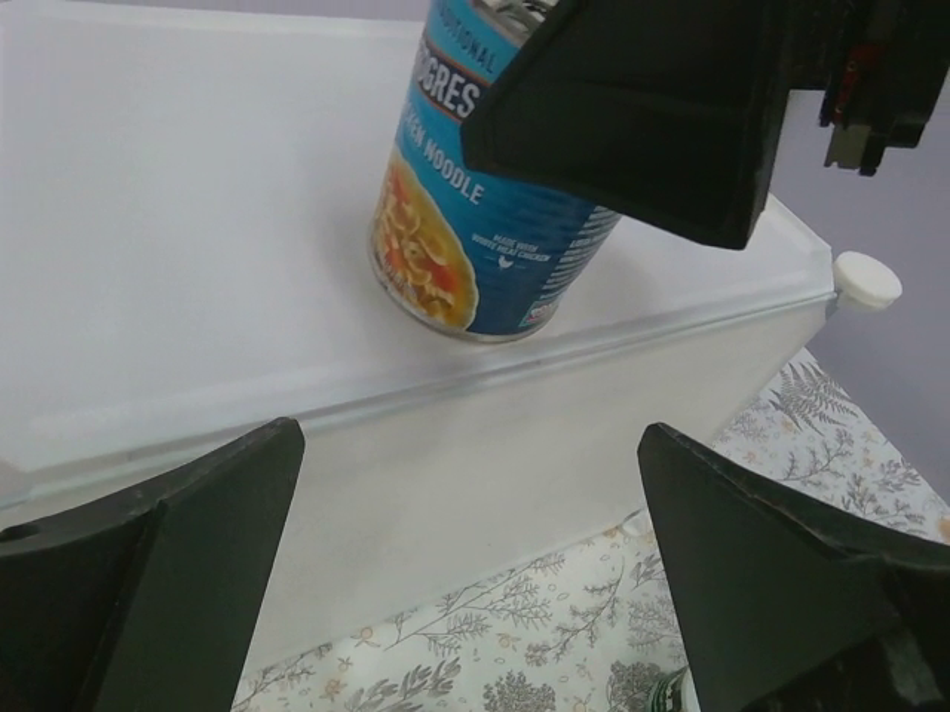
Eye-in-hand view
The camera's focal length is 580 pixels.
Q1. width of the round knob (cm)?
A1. 3.5 cm

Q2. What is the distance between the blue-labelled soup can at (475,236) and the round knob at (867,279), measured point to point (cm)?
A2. 23.7 cm

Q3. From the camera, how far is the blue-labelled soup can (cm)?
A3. 18.1 cm

